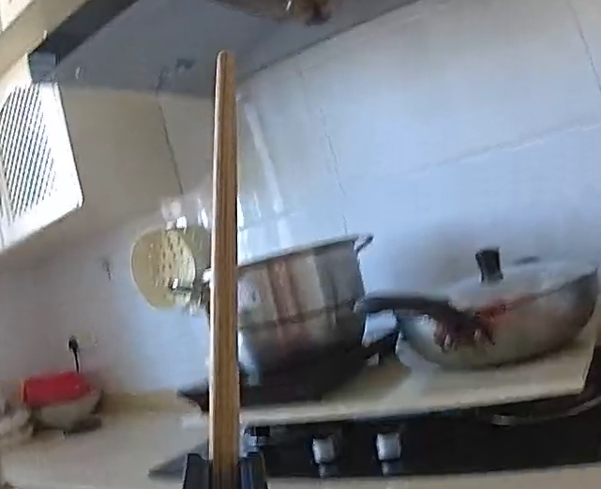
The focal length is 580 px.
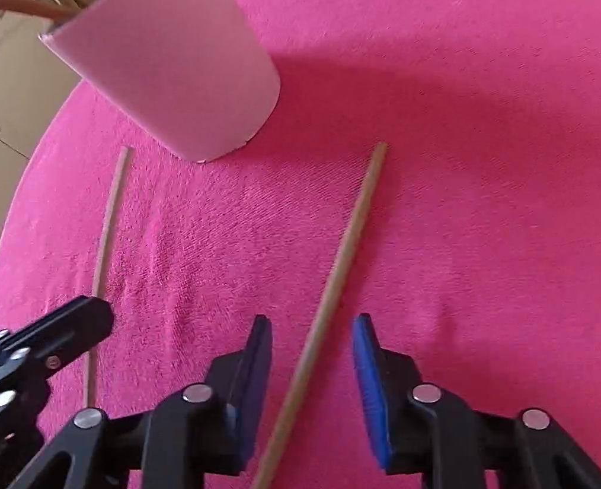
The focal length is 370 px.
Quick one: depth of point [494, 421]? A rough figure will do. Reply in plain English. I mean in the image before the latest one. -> Somewhere near 0.75 m.
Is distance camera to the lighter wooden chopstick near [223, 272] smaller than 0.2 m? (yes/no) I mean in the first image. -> yes
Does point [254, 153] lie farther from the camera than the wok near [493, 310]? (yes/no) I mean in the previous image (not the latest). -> yes
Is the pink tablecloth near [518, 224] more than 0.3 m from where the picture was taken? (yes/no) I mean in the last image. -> no
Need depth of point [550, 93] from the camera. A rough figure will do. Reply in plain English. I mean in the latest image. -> I'd estimate 0.14 m.
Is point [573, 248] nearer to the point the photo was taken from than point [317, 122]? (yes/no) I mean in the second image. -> yes
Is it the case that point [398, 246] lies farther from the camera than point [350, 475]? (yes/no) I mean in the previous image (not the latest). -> yes
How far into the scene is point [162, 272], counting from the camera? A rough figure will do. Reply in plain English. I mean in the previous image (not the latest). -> That's 1.49 m.
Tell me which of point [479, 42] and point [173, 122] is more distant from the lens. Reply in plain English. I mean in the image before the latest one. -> Point [173, 122] is further.
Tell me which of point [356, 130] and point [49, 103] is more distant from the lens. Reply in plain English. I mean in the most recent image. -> Point [49, 103].
